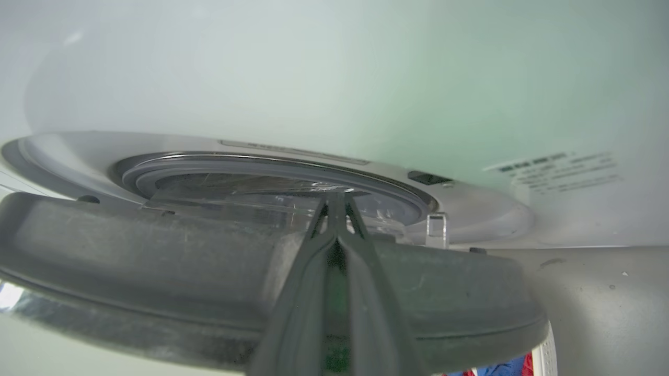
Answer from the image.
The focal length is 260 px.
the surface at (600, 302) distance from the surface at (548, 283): 7.7 cm.
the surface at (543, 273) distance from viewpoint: 47.0 cm.
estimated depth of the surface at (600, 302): 39.4 cm.
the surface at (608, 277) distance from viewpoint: 39.3 cm.
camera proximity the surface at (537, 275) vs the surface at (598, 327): The surface at (598, 327).
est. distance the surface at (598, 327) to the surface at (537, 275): 11.2 cm.
